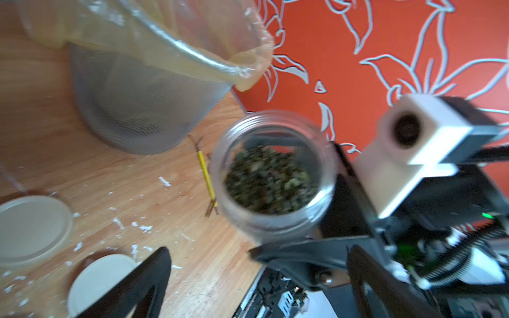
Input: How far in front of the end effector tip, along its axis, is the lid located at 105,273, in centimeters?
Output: 10.0 cm
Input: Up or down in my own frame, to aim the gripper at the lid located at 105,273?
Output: down
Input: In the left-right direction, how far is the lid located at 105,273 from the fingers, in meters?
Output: 0.227 m to the left
